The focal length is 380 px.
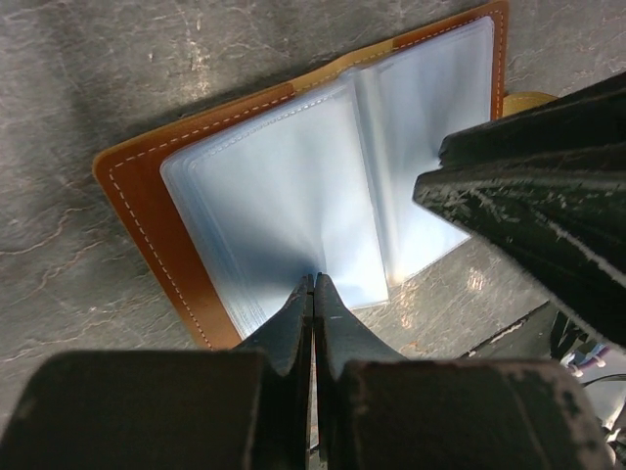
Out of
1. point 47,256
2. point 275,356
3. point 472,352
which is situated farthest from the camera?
point 472,352

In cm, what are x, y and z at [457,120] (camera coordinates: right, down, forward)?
(5.6, -4.7, 15.5)

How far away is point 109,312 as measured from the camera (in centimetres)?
11.8

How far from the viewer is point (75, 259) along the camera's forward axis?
0.107 meters

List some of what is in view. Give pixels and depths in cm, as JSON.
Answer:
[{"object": "open card holder", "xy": [156, 225], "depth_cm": 11.1}]

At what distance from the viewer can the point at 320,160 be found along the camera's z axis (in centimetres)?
13.1

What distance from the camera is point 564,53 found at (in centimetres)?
18.7

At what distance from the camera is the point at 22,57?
84mm

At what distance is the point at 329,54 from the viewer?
12.2 cm

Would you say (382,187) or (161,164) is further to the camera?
(382,187)

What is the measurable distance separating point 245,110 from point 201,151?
17 millimetres

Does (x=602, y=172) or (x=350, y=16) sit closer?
(x=602, y=172)

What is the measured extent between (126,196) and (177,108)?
28mm

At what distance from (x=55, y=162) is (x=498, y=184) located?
120mm

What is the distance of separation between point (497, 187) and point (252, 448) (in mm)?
106

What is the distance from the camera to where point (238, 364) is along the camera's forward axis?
0.033 metres

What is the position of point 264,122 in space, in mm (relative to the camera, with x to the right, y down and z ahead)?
(-16, -34, 115)

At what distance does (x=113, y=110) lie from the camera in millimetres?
97
